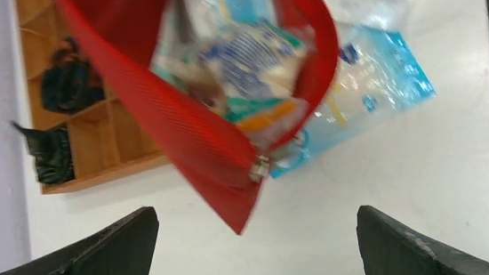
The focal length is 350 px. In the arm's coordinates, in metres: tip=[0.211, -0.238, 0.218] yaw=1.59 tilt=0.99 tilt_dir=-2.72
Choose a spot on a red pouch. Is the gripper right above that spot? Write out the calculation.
Red pouch: pixel (114, 20)
Spot straight below the gripper: (369, 187)
Offset right in the picture ≈ -0.053 m
Offset up in the picture ≈ 0.085 m
Picture right, in the arm's axes = (cos(yaw), sin(yaw)) = (cos(1.59), sin(1.59)) = (-0.019, 1.000)
Picture up, in the arm's axes = (-sin(yaw), cos(yaw)) = (-1.000, -0.019)
Move = offset right × picture right + offset up × picture up = -0.053 × (-0.019, 1.000) + 0.085 × (-1.000, -0.019) = (-0.084, -0.055) m
New position = tip + move = (0.211, -0.238) + (-0.084, -0.055) = (0.127, -0.293) m
Distance to move = √((-0.084)² + (-0.055)²) = 0.100 m
Lined up (within 0.02 m)? 0.100 ≥ 0.02, so no
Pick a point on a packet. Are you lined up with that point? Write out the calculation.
Packet: pixel (380, 82)
Spot straight below the gripper: (369, 187)
Offset right in the picture ≈ 0.012 m
Offset up in the picture ≈ 0.095 m
Picture right, in the arm's axes = (cos(yaw), sin(yaw)) = (cos(1.59), sin(1.59)) = (-0.019, 1.000)
Picture up, in the arm's axes = (-sin(yaw), cos(yaw)) = (-1.000, -0.019)
Move = offset right × picture right + offset up × picture up = 0.012 × (-0.019, 1.000) + 0.095 × (-1.000, -0.019) = (-0.095, 0.010) m
New position = tip + move = (0.211, -0.238) + (-0.095, 0.010) = (0.116, -0.228) m
Distance to move = √((-0.095)² + 0.010²) = 0.096 m
Lined up (within 0.02 m)? 0.096 ≥ 0.02, so no
